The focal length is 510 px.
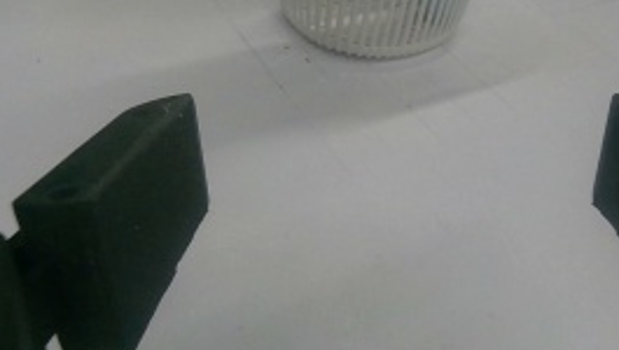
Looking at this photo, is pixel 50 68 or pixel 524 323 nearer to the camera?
pixel 524 323

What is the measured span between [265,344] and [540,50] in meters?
0.29

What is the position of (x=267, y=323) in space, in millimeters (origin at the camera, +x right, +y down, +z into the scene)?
(-15, 57, 200)

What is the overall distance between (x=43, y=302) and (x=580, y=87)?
13.48 inches

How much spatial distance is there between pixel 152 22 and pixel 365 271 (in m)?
0.21

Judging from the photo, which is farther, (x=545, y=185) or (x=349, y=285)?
(x=545, y=185)

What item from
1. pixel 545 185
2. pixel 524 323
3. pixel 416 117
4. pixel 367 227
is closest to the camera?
pixel 524 323

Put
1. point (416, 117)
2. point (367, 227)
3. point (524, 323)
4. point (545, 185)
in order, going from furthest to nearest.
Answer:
point (416, 117)
point (545, 185)
point (367, 227)
point (524, 323)

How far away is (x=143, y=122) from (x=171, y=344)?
126 millimetres

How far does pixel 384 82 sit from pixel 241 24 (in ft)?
0.33

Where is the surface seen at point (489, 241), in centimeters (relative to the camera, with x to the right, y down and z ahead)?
(8.5, 3.2, 23.2)

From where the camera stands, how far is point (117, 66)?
0.29 meters

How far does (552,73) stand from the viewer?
331mm

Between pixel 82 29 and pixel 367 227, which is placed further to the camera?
pixel 82 29

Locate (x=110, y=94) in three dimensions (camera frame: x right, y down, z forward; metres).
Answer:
(-0.102, -0.042, 0.277)

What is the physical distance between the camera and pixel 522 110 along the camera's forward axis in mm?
299

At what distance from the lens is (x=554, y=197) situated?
0.835ft

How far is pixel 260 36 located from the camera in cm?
32.5

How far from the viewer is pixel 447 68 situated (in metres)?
0.32

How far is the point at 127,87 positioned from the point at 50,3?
94mm

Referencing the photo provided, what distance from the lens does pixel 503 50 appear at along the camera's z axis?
0.34 m

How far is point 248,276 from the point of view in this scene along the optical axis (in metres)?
0.21

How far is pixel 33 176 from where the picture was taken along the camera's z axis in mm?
237
